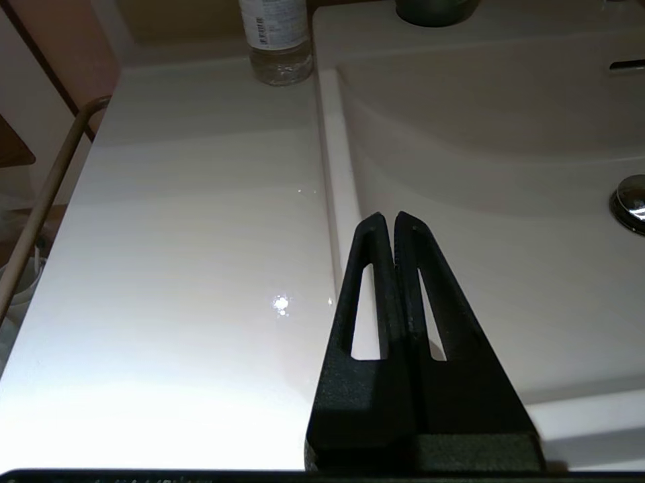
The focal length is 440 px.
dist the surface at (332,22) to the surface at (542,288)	34 cm
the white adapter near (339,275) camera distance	not in view
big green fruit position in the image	no big green fruit in this image
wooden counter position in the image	wooden counter not found
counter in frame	true
